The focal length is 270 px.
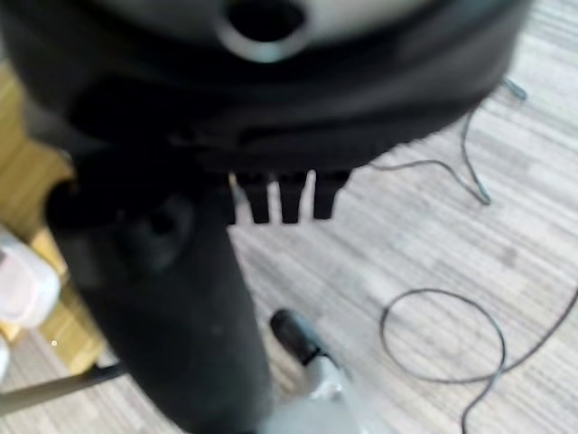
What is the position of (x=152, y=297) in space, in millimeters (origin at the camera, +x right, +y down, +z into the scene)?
(-35, 18, 68)

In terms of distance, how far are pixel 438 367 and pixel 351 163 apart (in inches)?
21.42

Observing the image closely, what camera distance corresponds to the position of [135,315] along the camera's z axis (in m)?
0.07

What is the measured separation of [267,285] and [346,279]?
0.527ft

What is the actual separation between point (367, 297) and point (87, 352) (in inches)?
20.42

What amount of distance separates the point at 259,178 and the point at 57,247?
57 mm

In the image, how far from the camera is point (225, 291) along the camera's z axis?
0.272 feet

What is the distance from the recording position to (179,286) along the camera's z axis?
2.78 inches

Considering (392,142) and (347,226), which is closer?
(392,142)

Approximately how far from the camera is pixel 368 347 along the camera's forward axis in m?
0.50

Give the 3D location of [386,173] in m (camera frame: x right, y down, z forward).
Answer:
(0.203, -0.107, 0.566)

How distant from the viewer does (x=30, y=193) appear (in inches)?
15.49

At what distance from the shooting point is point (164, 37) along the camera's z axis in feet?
0.14

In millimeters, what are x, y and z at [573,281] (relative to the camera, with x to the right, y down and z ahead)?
(486, 98, 460)

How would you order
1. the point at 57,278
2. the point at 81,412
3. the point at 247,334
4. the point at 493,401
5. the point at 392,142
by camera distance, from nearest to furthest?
the point at 392,142 < the point at 247,334 < the point at 57,278 < the point at 493,401 < the point at 81,412

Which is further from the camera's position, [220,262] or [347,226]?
[347,226]

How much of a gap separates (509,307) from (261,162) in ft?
1.93

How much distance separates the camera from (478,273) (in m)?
0.49

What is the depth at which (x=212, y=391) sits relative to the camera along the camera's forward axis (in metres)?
0.09

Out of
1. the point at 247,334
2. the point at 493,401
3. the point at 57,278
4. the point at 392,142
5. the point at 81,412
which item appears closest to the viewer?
the point at 392,142

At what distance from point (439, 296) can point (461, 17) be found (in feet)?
1.79

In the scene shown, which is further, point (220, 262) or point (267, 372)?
point (267, 372)

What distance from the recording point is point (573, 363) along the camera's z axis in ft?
1.42
